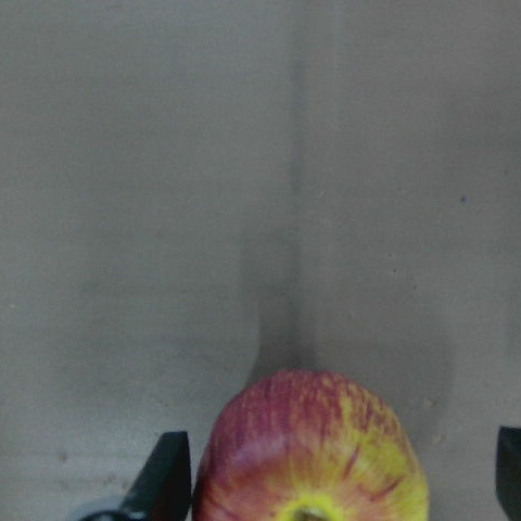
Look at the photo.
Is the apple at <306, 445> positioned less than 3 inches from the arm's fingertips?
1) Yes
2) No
1) Yes
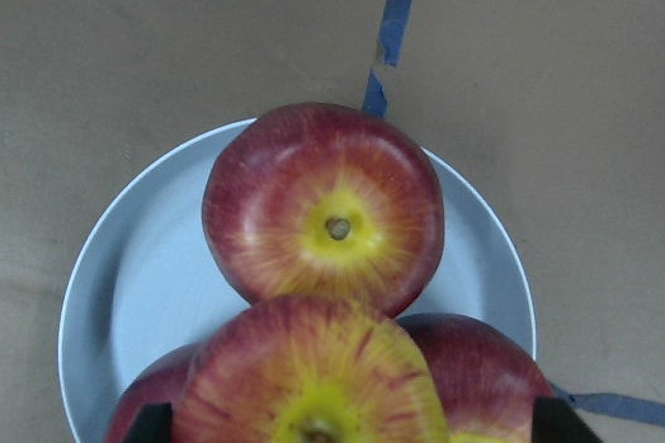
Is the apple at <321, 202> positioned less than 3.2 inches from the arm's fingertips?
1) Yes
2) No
1) Yes
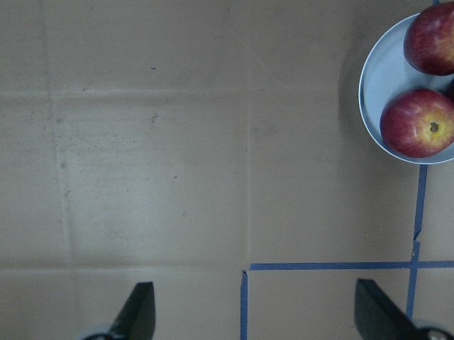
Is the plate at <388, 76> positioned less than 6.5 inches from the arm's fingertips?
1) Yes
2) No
2) No
